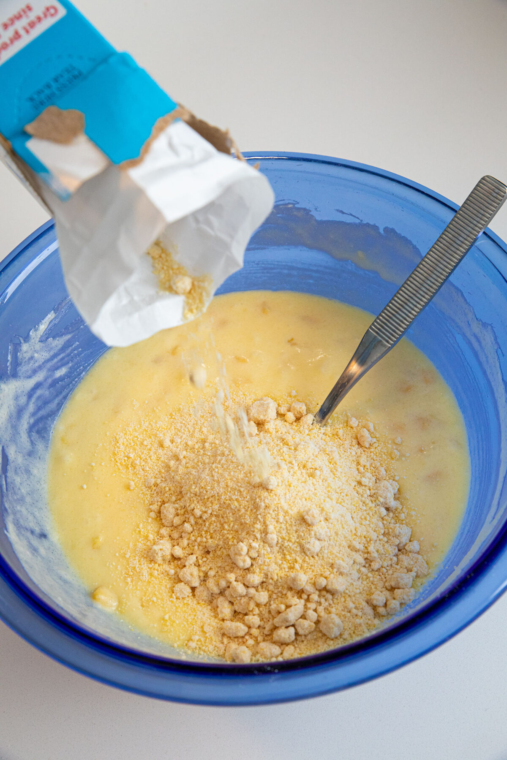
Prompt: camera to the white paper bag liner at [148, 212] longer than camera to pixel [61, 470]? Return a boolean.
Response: false

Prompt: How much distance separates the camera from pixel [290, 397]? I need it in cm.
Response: 46.3 centimetres, roughly.

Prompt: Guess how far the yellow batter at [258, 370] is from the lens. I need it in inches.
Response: That's 18.7 inches.

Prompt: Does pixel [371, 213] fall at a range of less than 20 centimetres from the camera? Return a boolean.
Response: false

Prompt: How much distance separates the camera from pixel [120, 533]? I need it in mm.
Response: 430 millimetres or so.

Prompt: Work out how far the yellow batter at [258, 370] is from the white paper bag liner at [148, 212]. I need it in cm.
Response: The distance is about 16.6 centimetres.

